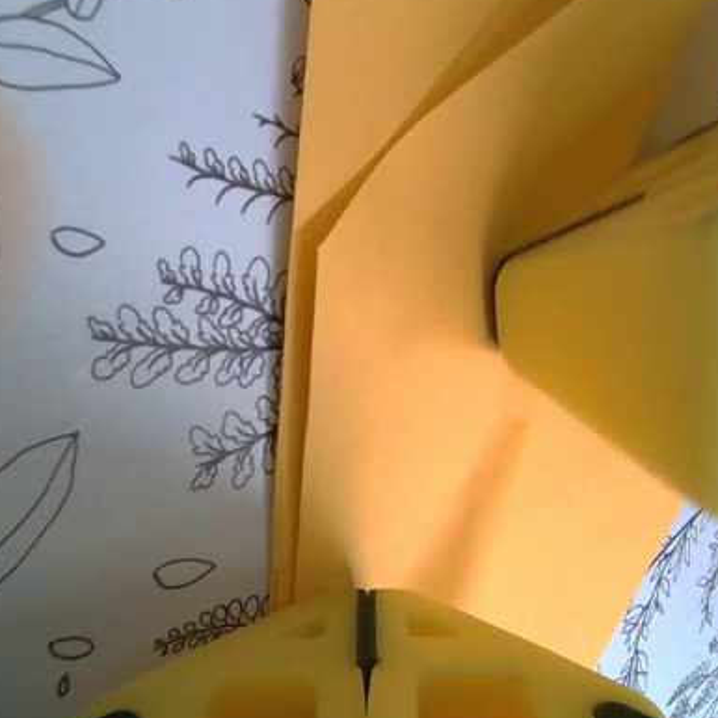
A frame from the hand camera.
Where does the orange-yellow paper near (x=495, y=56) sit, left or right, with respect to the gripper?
Right.
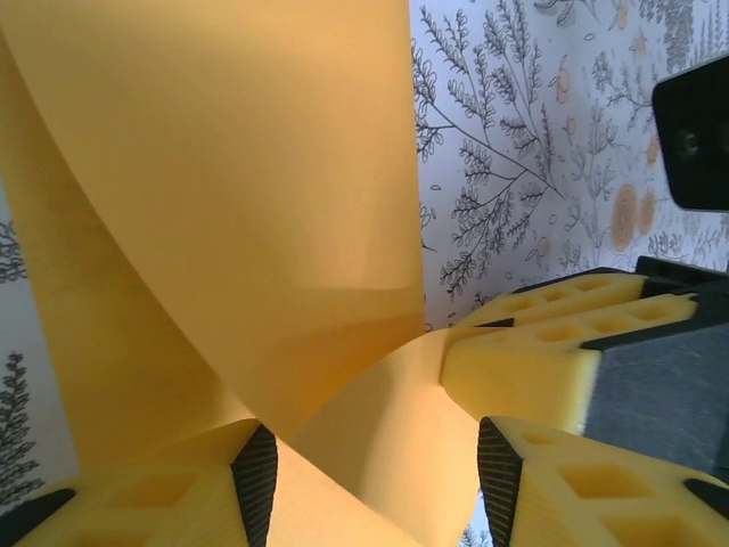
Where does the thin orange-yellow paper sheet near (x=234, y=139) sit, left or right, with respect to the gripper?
Left.
